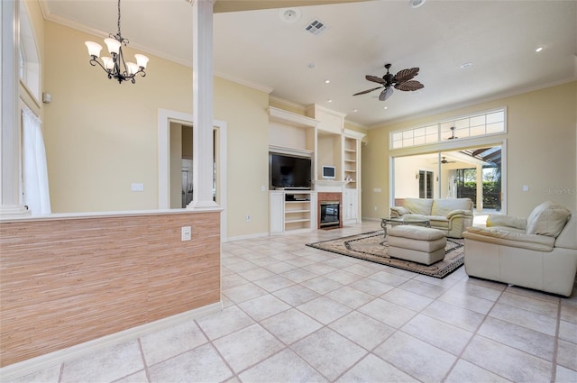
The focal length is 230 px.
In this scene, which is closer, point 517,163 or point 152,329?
point 152,329

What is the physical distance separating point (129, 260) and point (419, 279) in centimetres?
304

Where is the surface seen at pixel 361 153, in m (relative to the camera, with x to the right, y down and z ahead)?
(2.87, -1.48, 8.87)

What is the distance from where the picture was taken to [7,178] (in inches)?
54.0

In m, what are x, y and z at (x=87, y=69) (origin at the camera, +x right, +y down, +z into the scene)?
(-2.99, -1.81, 3.38)

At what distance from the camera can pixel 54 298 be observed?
146cm

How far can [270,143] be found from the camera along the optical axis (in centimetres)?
596

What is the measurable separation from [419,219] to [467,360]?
4.00m

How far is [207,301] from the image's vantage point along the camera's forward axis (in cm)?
204

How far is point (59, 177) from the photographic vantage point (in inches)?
125

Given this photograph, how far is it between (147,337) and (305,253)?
2.61 m

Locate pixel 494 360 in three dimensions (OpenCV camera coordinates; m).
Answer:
(1.30, 1.07, 1.44)

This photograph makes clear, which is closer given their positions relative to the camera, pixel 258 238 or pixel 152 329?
pixel 152 329

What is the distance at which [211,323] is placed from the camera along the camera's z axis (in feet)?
6.18

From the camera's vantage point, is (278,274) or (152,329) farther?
(278,274)

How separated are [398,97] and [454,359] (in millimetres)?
5911

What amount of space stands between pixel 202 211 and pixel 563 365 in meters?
2.68

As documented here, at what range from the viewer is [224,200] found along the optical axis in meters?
4.71

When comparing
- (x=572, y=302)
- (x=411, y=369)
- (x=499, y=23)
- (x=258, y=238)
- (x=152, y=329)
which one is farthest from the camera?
(x=258, y=238)

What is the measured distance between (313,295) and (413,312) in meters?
0.92

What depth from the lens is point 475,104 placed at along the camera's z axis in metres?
6.14

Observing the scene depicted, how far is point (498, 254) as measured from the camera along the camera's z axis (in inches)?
103

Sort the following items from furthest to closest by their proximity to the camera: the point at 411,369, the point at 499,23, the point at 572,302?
1. the point at 499,23
2. the point at 572,302
3. the point at 411,369
